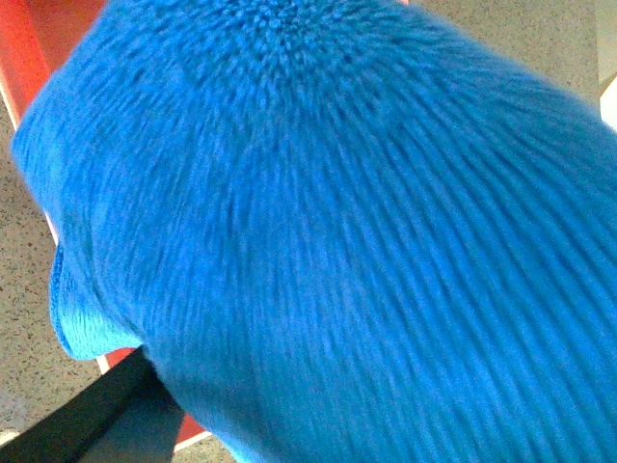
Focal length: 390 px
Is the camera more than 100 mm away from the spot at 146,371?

no

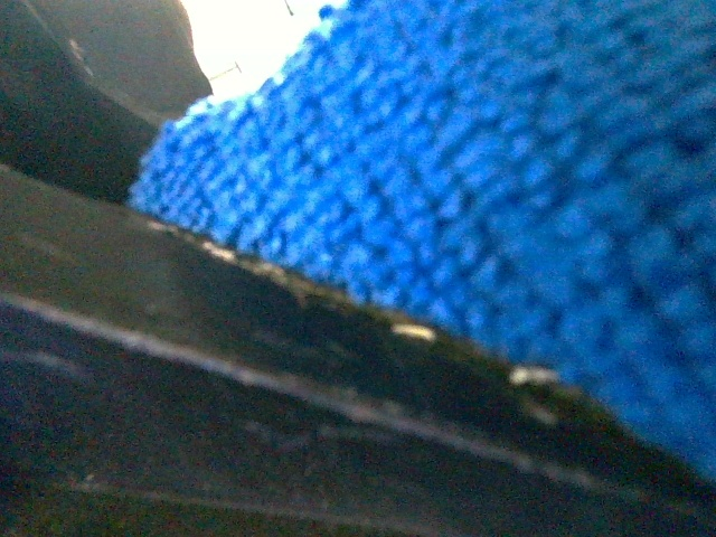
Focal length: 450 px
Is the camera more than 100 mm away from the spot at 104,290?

no

